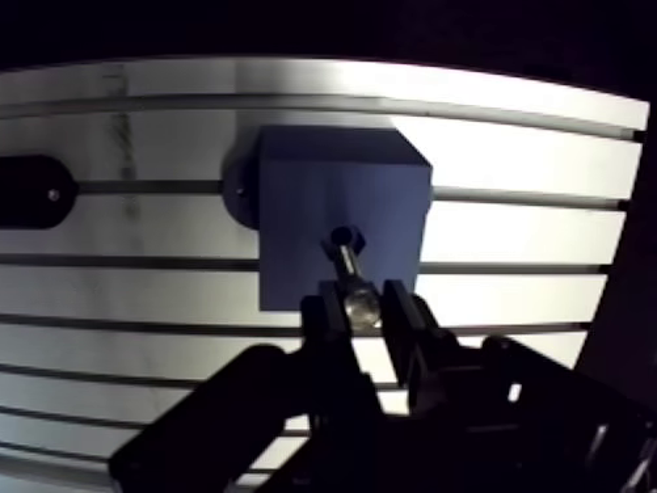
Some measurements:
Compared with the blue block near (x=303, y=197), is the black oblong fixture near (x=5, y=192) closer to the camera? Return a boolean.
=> False
